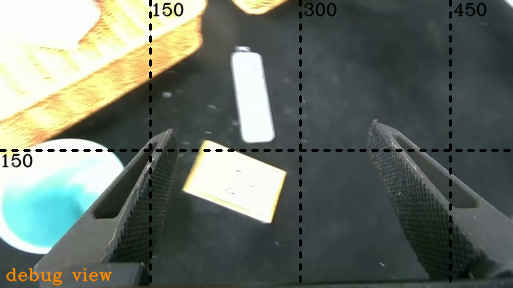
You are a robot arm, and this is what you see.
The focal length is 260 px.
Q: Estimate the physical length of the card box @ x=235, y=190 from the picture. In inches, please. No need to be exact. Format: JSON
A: {"value_in": 4}
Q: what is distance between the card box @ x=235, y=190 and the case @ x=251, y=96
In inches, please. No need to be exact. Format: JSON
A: {"value_in": 5}
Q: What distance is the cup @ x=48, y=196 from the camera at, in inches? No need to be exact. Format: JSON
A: {"value_in": 9}
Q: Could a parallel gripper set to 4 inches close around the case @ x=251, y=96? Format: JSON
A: {"value": true}
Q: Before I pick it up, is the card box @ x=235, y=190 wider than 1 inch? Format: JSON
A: {"value": true}
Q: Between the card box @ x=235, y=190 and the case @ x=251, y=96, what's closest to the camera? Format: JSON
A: {"value": "card box"}
